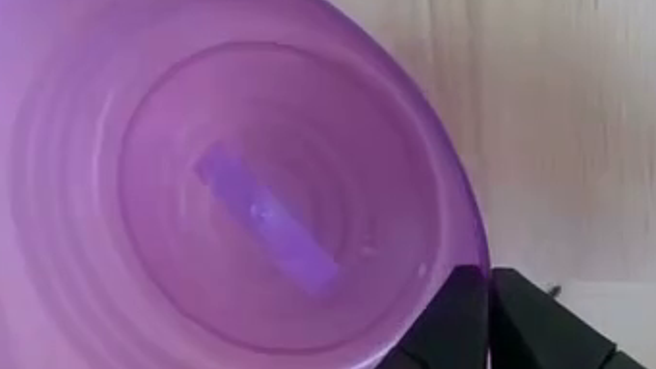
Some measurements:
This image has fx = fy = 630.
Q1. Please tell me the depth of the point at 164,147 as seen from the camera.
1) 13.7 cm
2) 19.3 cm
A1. 1

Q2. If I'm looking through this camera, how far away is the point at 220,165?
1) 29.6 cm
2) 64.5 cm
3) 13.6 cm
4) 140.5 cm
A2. 3

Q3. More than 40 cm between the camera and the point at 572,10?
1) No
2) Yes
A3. 1

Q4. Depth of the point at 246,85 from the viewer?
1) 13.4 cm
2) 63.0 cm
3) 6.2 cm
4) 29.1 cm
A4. 1

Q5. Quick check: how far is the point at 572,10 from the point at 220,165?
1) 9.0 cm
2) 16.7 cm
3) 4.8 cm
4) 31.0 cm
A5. 1

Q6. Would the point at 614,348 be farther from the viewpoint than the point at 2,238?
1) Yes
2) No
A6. 2

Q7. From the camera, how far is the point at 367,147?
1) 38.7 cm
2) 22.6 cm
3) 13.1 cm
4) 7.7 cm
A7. 3

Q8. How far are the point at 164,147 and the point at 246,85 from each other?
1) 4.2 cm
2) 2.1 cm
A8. 2

